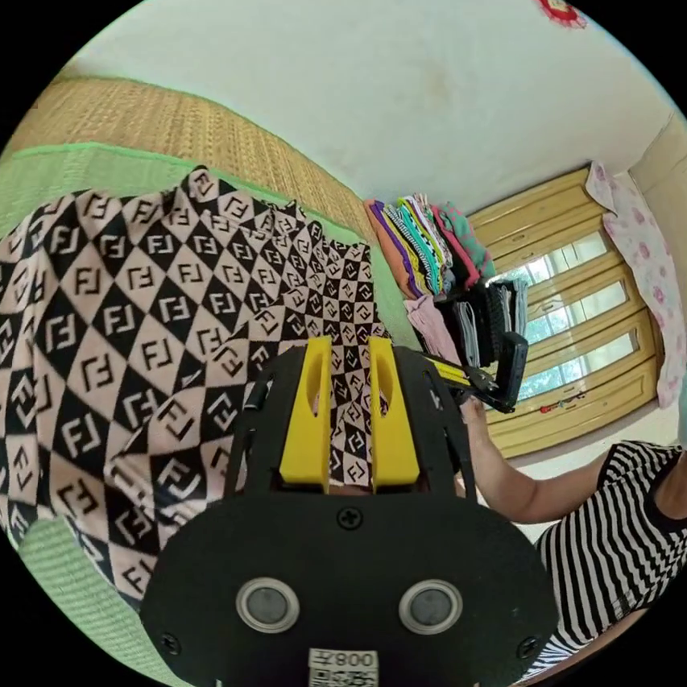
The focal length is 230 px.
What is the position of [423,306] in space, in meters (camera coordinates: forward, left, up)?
(0.795, -0.293, 0.137)

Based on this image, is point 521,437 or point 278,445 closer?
point 278,445

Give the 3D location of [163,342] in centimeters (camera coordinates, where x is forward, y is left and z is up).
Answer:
(14.9, 14.5, 0.1)

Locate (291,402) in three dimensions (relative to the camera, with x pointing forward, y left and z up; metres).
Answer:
(0.084, 0.020, -0.023)

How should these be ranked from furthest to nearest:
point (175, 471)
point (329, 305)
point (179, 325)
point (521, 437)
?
1. point (521, 437)
2. point (329, 305)
3. point (179, 325)
4. point (175, 471)

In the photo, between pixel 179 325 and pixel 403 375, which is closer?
pixel 403 375

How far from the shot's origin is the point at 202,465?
0.454ft

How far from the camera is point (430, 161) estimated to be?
2.360ft

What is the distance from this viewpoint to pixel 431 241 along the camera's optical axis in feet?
2.423

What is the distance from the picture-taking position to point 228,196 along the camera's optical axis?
8.70 inches

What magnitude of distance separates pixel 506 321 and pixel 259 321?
120.1 cm

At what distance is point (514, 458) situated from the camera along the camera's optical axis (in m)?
1.336

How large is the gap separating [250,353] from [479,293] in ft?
3.891

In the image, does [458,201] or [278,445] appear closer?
[278,445]

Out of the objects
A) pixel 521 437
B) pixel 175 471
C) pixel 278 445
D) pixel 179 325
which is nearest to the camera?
pixel 278 445

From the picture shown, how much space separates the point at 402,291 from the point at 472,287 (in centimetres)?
59.0

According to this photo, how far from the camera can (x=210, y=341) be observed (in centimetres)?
18.6

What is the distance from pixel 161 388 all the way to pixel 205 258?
5.62 inches

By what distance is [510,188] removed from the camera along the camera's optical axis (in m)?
1.041

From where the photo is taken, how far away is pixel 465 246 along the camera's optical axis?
97.6 cm

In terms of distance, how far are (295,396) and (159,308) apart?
0.528ft

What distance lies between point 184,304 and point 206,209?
0.420ft

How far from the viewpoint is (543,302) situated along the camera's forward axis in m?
1.119
